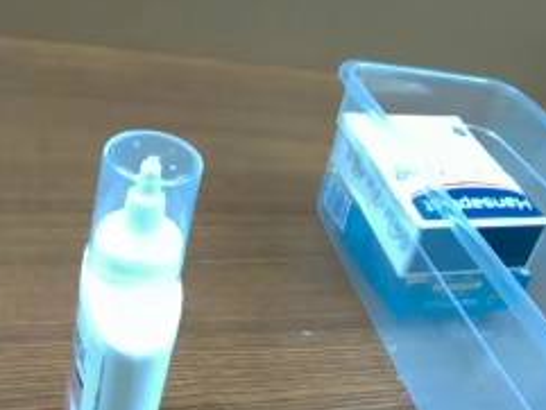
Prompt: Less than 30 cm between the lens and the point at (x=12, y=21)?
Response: No.

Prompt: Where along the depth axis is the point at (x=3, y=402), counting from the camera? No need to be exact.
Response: Looks like 30 cm.

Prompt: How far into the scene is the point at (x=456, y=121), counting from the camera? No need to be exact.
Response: The depth is 46 cm.

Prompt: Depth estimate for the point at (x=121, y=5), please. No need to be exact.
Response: 59 cm, roughly.

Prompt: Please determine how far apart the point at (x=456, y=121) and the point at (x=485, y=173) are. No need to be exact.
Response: It comes to 6 cm.

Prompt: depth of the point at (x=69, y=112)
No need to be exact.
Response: Roughly 51 cm.

